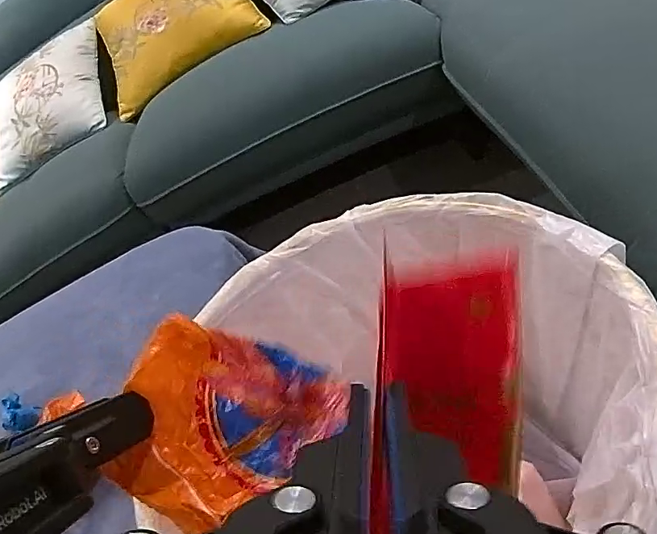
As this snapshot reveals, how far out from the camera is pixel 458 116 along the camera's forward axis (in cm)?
114.9

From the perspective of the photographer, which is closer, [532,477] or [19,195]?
[532,477]

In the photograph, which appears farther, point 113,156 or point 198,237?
point 113,156

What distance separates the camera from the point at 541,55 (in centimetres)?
60.6

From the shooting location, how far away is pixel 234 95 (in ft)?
3.064

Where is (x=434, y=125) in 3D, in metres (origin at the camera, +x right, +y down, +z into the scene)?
(0.260, -0.353, 1.189)

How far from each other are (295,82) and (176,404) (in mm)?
836

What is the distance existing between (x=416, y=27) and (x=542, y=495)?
86.7cm

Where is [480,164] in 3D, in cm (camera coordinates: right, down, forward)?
(35.0, -24.0, 111.2)

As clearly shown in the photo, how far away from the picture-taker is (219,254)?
1.580ft

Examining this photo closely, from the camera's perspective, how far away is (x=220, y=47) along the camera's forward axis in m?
1.090

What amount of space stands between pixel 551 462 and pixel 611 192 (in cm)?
29.7

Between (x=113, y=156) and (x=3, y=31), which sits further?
(x=3, y=31)

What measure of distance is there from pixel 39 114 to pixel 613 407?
1390mm

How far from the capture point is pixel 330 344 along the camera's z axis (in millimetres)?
327

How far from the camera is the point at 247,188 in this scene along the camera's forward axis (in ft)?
3.314

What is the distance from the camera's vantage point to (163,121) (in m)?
0.991

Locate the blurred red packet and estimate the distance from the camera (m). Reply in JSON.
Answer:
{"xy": [451, 348], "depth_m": 0.135}
